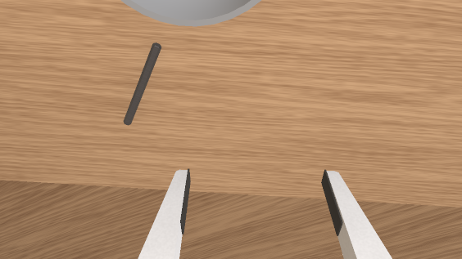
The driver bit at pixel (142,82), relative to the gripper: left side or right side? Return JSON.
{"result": "left"}

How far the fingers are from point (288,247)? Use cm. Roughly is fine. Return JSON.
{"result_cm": 24}

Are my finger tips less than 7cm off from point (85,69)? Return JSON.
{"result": false}

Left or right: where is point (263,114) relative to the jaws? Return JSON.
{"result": "right"}

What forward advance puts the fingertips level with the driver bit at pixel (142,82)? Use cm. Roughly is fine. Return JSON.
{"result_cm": 10}

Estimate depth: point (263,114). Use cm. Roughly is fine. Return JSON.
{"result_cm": 24}

